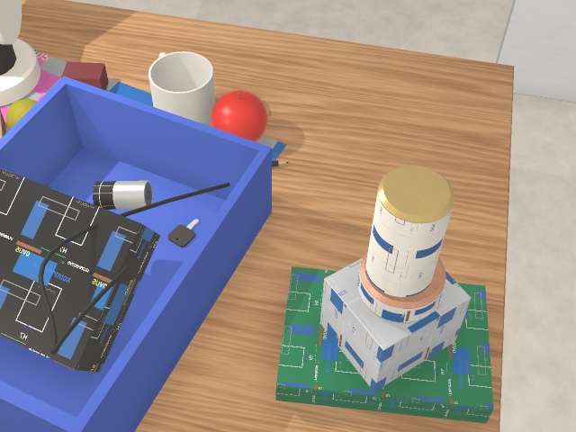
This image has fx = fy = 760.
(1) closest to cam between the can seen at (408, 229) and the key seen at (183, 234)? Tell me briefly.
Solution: The can, by the look of it.
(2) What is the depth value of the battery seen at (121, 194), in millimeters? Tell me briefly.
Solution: Roughly 865 mm from the viewpoint.
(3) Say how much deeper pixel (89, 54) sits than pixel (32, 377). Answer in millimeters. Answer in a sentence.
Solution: It's 362 mm farther away.
